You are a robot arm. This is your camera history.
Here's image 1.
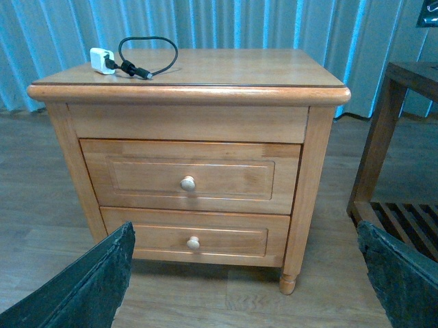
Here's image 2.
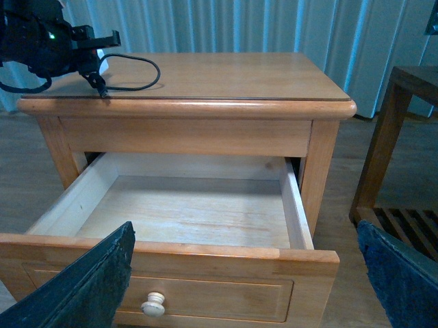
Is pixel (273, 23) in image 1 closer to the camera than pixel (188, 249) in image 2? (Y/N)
N
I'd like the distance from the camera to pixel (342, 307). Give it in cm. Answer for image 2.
~63.5 cm
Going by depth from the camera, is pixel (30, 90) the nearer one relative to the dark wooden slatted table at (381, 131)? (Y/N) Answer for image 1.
Y
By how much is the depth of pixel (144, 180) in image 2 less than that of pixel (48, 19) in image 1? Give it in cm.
93.6 cm
